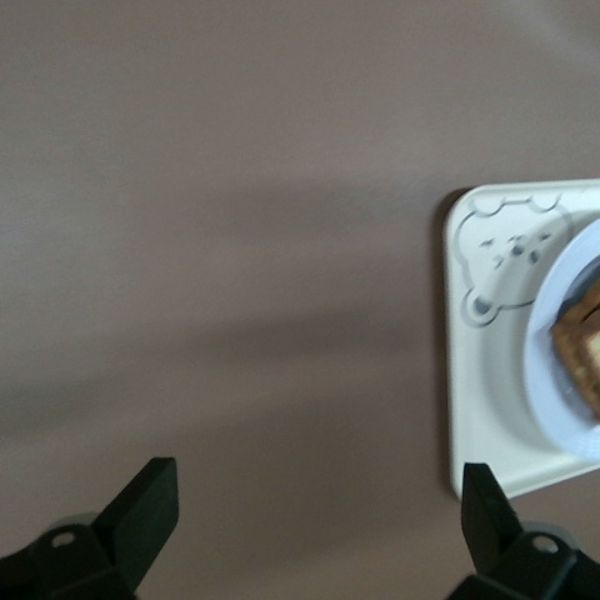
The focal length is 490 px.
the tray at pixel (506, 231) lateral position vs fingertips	135 mm to the right
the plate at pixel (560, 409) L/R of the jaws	right
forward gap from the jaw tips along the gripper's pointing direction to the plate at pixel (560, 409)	231 mm
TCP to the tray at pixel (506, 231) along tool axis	234 mm
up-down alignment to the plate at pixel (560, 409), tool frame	44 mm down
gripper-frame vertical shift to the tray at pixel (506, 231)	101 mm up
